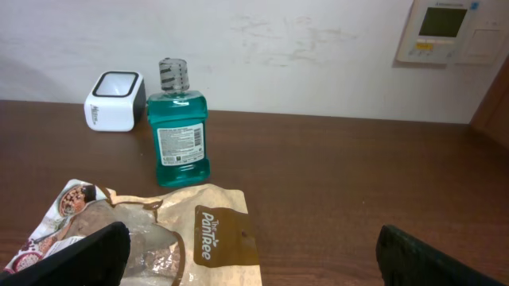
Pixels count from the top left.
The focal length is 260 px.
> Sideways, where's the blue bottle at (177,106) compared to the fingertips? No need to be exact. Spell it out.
nine centimetres left
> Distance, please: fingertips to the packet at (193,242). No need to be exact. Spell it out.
eighteen centimetres
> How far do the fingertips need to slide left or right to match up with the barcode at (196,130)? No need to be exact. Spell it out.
eight centimetres left
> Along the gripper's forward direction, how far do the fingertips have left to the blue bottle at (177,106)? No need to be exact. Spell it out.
twenty-three centimetres
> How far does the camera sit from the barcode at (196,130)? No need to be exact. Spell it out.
thirty-four centimetres
